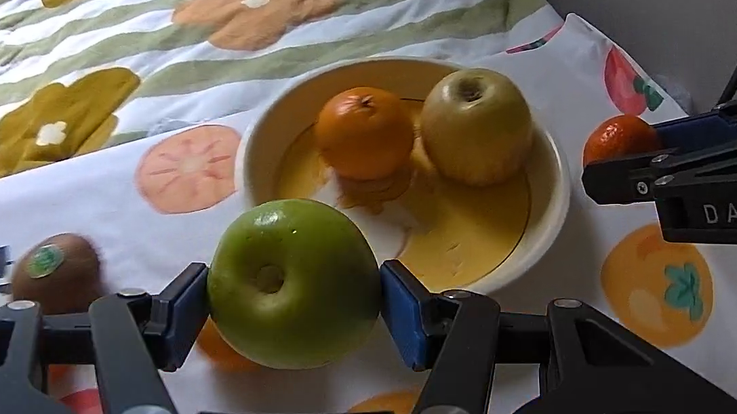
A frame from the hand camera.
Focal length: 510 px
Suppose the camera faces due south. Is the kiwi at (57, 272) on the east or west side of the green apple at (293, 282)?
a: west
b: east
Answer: b: east
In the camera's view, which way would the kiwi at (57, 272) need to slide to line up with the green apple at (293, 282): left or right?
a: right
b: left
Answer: a: right
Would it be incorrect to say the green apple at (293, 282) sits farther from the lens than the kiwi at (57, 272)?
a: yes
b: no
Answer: a: yes
